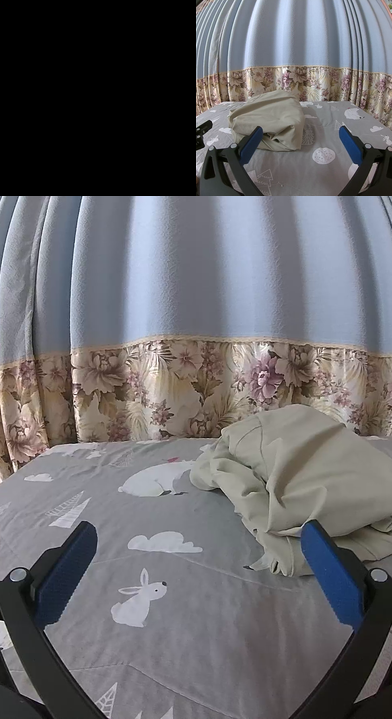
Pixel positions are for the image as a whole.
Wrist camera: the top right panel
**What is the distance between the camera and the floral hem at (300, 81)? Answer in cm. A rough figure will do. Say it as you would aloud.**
sixty-nine centimetres

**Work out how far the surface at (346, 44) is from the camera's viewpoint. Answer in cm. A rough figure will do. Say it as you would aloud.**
fifty-two centimetres

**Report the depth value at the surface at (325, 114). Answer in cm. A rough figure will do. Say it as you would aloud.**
forty-one centimetres

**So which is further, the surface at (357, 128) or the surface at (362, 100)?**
the surface at (362, 100)

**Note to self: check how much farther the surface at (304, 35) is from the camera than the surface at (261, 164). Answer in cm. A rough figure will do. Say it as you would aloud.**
forty-two centimetres

